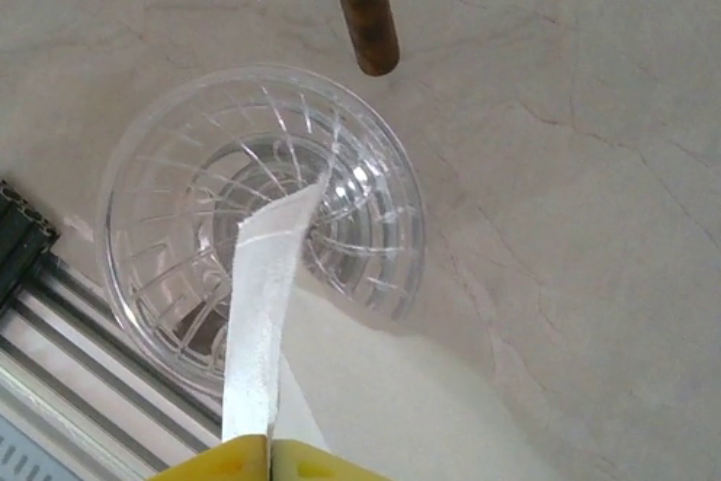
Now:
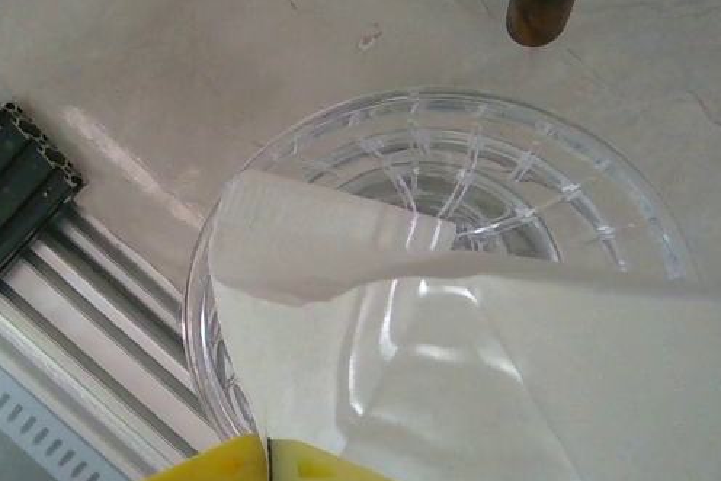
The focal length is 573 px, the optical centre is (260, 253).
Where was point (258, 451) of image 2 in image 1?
on the gripper
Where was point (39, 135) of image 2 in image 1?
[20, 200]
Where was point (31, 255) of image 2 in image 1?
[17, 303]
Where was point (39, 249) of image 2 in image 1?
[24, 297]
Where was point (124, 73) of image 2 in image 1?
[84, 143]
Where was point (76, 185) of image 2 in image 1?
[50, 235]
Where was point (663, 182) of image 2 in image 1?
[514, 172]
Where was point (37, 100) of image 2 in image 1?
[17, 174]
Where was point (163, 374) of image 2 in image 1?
[136, 397]
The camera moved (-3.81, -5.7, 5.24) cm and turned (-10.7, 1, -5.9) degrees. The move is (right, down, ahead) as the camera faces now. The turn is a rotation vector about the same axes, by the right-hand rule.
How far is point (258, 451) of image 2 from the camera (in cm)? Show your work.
In image 1: it moves with the camera, so can't triangulate
Depth by eye: about 8.4 cm
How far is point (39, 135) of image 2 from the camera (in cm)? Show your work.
In image 1: (20, 200)
Lens distortion: small
With the camera's turn undone = (20, 200) rotated by (10.7, -1, 5.9) degrees = (11, 62)
Parallax in y = 62 - 135 = -73 px
Pixels from centre = 62 - 253 = -191 px
Depth = (focal length * move down - pixels from centre * move ahead) / parallax = (573 * (-5.7) - (-191) * 5.24) / (-73) = (-3266.1 - (-1000.84)) / (-73) = -2265.26 / (-73) = 31.0 cm
